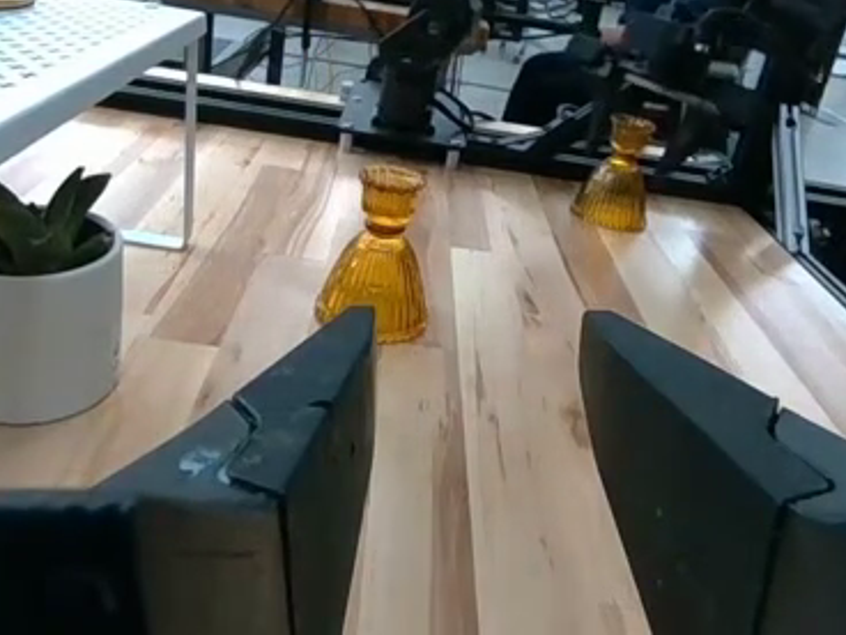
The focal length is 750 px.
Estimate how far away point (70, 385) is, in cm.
33.4
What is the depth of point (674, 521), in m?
0.077
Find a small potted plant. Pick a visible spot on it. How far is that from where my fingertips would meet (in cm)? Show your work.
Where the fingertips would meet: pixel (489, 358), depth ≈ 11.0 cm
Small potted plant: pixel (28, 258), depth ≈ 32.3 cm
Ahead = object depth − fingertip depth = 32.3 − 11.0 = 21.3 cm
Right of the fingertips ≈ -18.1 cm
Down from the fingertips ≈ -0.6 cm
Total distance = √(ahead² + right² + down²) = √(21.3² + (-18.1)² + (-0.6)²) = 28.0 cm
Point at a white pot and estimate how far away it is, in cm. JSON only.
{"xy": [33, 325], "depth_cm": 31.6}
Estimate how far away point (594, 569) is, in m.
0.308
